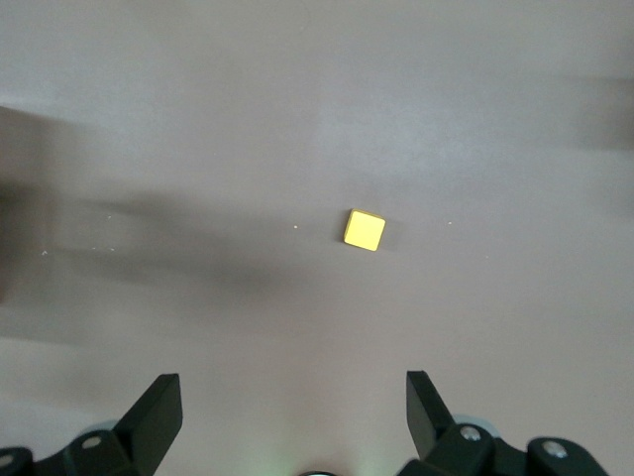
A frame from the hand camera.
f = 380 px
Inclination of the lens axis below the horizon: 79 deg
